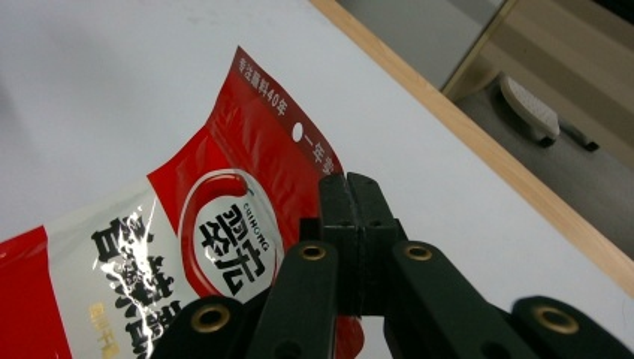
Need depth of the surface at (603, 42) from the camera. Roughly 1002 mm.
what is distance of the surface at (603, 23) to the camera 986 mm or so.
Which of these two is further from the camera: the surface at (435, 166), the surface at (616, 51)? The surface at (616, 51) is the farther one.
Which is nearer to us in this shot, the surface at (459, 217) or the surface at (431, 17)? That's the surface at (459, 217).
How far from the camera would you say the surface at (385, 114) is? 351 mm or so.
